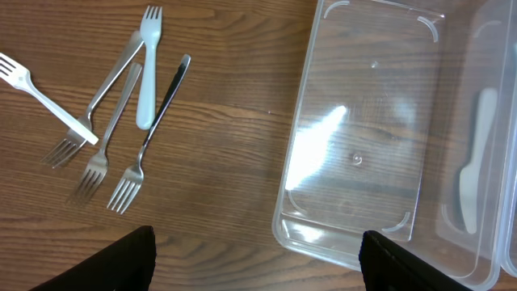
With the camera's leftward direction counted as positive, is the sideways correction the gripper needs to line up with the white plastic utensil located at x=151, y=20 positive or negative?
positive
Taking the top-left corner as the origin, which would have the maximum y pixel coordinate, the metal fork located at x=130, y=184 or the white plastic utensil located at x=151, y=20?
the metal fork
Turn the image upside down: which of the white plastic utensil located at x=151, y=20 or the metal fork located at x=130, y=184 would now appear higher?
the metal fork
